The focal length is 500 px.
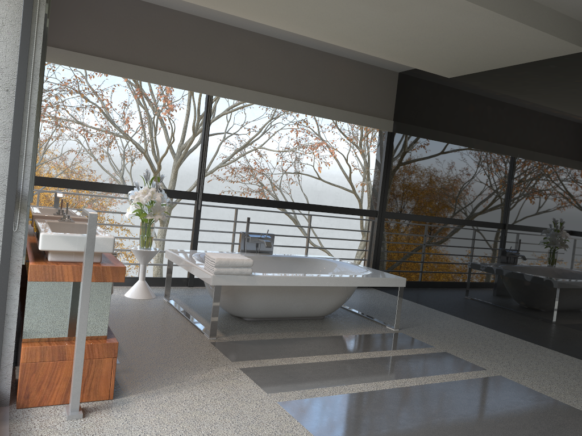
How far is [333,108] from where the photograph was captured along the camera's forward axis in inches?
253

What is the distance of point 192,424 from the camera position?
2.47m

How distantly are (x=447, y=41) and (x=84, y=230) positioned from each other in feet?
12.0

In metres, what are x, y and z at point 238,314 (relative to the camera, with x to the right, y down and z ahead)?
(-0.47, 0.91, 4.49)

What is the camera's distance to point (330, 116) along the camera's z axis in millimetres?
6419

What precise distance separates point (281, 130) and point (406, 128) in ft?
6.81

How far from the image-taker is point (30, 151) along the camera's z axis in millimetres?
2405

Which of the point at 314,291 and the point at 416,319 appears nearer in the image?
the point at 314,291

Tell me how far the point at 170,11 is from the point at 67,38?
110 centimetres

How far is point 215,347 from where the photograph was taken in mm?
3698

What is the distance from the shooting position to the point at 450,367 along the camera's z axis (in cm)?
383

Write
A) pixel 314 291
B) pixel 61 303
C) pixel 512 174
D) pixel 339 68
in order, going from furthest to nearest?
pixel 339 68
pixel 512 174
pixel 314 291
pixel 61 303

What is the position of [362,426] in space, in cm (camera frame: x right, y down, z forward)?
(38, 113, 266)

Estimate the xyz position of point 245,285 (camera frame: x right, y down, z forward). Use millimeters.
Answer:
(-356, 570, 3970)

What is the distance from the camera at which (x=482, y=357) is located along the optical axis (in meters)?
4.18

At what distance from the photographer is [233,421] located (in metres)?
2.55

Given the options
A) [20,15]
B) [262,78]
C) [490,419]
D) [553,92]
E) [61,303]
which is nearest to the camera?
[20,15]

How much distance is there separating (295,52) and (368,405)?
14.6 ft

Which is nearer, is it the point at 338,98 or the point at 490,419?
the point at 490,419

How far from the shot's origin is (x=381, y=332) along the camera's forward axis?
4653 mm

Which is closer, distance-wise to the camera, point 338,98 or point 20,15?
point 20,15

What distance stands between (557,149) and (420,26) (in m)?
1.77

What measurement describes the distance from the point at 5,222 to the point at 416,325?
4.45 meters
